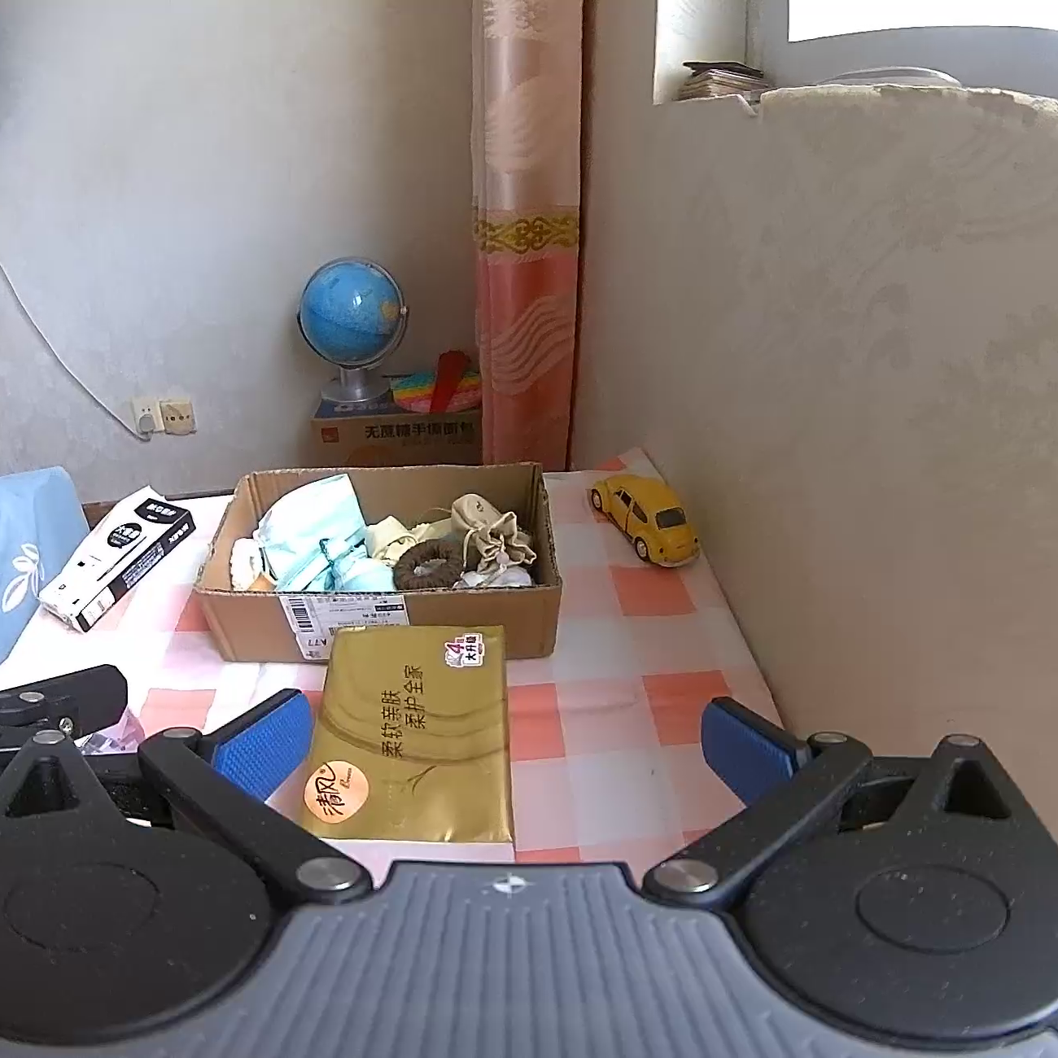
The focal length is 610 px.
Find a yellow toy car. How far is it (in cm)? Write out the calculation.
Location: (644, 509)
Edge pixels: (627, 537), (674, 493)
Apparent size = sqrt((674 - 627)**2 + (537 - 493)**2) = 64 px
Real size ~ 5.2 cm
Distance from the camera = focal length * real size / apparent size = 610 * 5.2 / 64 = 49.6 cm
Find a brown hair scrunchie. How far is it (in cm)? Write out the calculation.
Location: (423, 553)
Edge pixels: (395, 566), (463, 562)
Apparent size = sqrt((463 - 395)**2 + (566 - 562)**2) = 68 px
Real size ~ 4.5 cm
Distance from the camera = focal length * real size / apparent size = 610 * 4.5 / 68 = 40.4 cm
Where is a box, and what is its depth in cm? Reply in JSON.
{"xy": [143, 526], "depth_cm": 47.7}
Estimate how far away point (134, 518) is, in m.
0.49
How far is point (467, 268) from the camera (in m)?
1.18
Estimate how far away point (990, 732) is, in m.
0.18
